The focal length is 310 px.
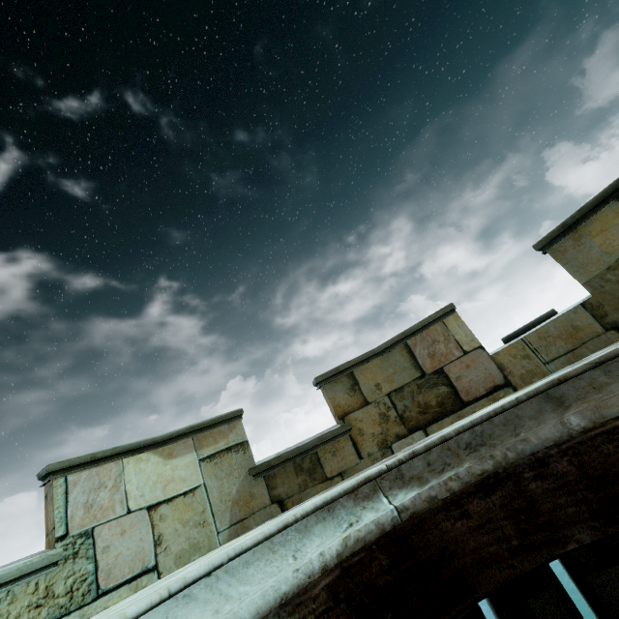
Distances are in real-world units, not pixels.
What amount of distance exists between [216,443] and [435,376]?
3.19m

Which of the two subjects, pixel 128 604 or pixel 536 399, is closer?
pixel 536 399

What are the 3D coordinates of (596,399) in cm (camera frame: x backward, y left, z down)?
(-155, -143, 45)

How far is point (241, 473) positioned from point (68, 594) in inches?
72.4

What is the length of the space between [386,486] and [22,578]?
3365 mm

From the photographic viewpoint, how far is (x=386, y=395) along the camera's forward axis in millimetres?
4594

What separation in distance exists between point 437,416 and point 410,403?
38 cm

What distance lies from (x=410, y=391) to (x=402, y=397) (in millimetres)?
142

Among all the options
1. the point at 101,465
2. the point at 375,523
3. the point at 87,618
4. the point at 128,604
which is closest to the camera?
the point at 375,523

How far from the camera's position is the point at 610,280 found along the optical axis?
11.6 feet

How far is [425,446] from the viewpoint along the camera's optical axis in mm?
1782

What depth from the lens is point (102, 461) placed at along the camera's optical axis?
3.51 metres

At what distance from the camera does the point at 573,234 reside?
3.77 meters

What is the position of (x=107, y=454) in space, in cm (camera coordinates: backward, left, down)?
(-353, 230, 165)

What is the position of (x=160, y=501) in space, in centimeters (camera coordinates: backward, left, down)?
(-357, 172, 221)

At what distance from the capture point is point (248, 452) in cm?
421

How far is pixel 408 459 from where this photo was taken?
5.80 ft

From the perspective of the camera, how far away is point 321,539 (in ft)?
4.96

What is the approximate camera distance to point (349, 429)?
14.6 feet

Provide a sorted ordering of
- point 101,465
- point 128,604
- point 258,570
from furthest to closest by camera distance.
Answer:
point 101,465
point 128,604
point 258,570

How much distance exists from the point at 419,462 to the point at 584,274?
3557 millimetres

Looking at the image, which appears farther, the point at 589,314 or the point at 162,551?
the point at 589,314

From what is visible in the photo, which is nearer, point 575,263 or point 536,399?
point 536,399
